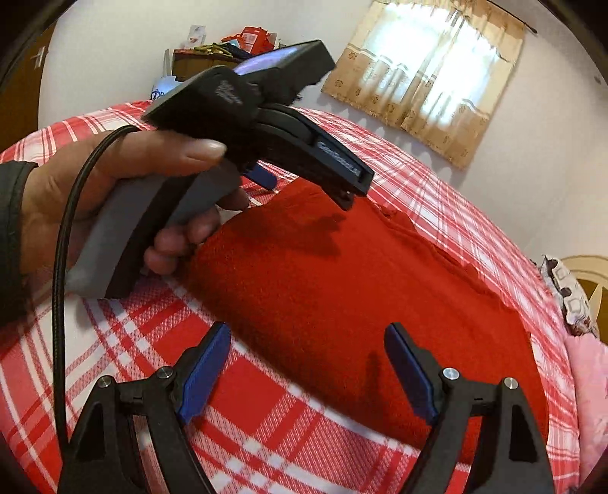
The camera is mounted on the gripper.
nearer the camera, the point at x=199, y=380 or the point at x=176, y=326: The point at x=199, y=380
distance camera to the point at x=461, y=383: 0.060 meters
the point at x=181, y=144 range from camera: 0.074 meters
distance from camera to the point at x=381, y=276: 0.174 meters
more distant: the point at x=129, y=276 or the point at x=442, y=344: The point at x=442, y=344
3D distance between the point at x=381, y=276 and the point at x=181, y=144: 0.158 meters
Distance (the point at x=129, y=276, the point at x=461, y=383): 0.155 meters
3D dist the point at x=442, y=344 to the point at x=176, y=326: 0.181 meters
